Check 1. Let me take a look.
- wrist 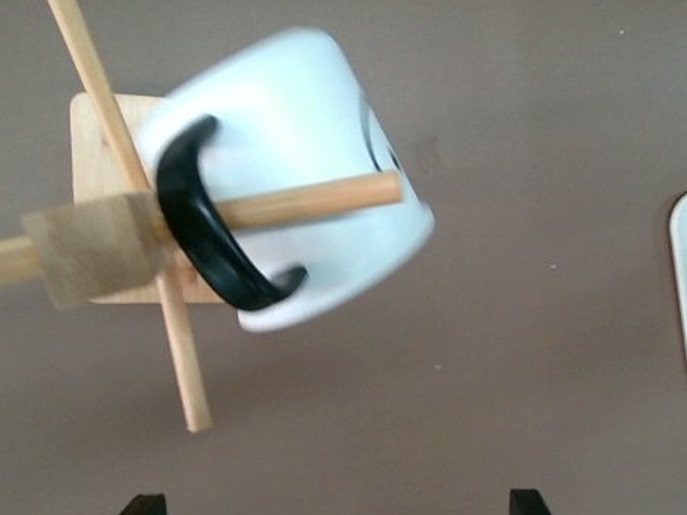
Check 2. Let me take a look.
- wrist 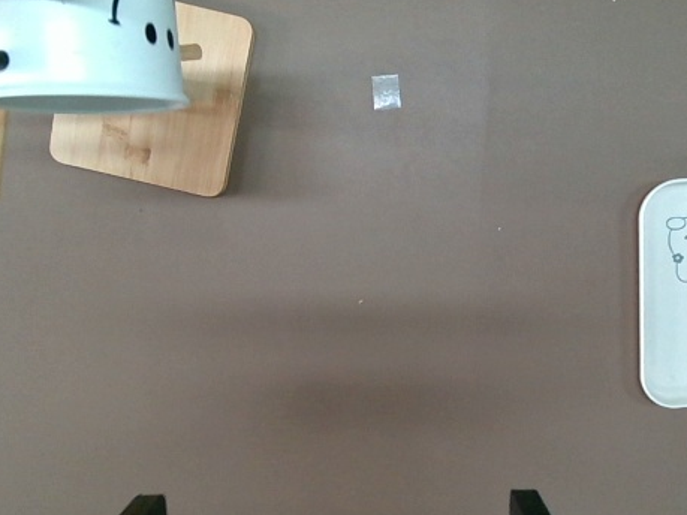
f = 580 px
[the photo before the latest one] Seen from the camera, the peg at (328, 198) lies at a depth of 17.1 centimeters.
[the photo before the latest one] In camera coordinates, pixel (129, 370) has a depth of 48.9 centimeters.
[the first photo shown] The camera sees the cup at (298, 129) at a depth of 20.3 centimeters.
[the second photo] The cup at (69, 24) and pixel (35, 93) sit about 3.2 centimeters from each other.
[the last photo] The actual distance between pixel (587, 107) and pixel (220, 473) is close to 49.8 centimeters.
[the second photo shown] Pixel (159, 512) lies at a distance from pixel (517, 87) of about 47.9 centimeters.
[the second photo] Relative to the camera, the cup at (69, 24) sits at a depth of 25.1 centimeters.
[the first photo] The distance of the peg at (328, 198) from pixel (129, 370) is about 37.9 centimeters.
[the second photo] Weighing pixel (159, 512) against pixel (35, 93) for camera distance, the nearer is pixel (159, 512).
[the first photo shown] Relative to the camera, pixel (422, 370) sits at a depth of 53.5 centimeters.
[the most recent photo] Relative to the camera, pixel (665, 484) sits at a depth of 55.1 centimeters.
